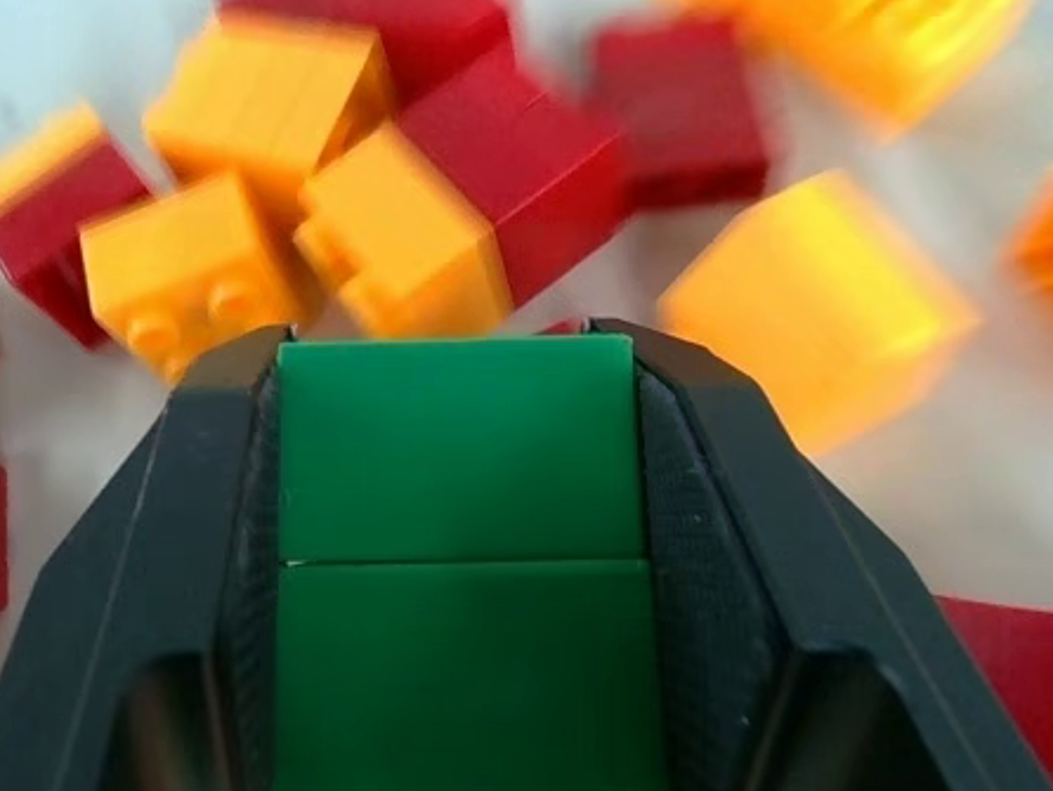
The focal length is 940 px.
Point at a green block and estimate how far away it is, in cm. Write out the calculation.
Location: (440, 447)
Edges: (283, 451), (637, 446)
Apparent size = sqrt((637 - 283)^2 + (451 - 446)^2) = 354 px
Actual size: about 3.1 cm
Depth = focal length * actual size / apparent size = 940 * 3.1 / 354 = 8.2 cm
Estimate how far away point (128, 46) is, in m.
0.205
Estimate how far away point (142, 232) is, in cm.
14.6
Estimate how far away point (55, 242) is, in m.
0.151
